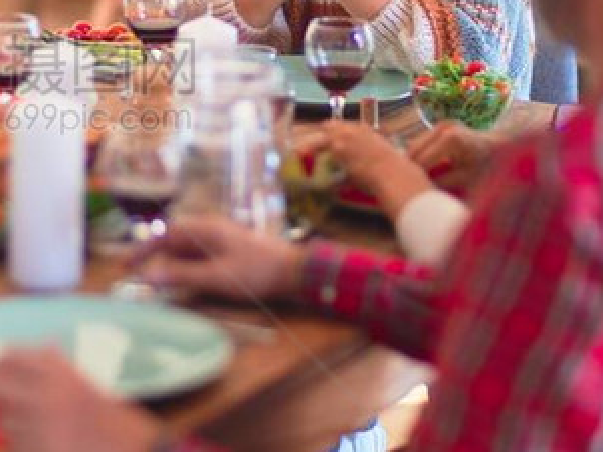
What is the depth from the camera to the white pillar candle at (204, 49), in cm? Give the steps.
Edges: (234, 26), (174, 93)
Actual size parallel to the image plane ≈ 10.2 cm
Apparent size = √((234 - 174)² + (93 - 26)²) = 90 px
Focal length ≈ 1920 px
Depth = focal length × actual size / apparent size = 1920 × 10.2 / 90 = 217.6 cm
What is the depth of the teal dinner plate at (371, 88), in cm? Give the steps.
Edges: (284, 84), (412, 99)
Actual size parallel to the image plane ≈ 16.6 cm
Apparent size = √((412 - 284)² + (99 - 84)²) = 129 px
Depth = focal length × actual size / apparent size = 1920 × 16.6 / 129 = 247.1 cm
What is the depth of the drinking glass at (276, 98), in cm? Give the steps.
Edges: (241, 43), (287, 147)
Actual size parallel to the image plane ≈ 11.1 cm
Apparent size = √((287 - 241)² + (147 - 43)²) = 114 px
Depth = focal length × actual size / apparent size = 1920 × 11.1 / 114 = 186.9 cm
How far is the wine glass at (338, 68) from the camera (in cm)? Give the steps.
Edges: (338, 17), (338, 119)
Actual size parallel to the image plane ≈ 11.4 cm
Apparent size = 119 - 17 = 102 px
Depth = focal length × actual size / apparent size = 1920 × 11.4 / 102 = 214.6 cm
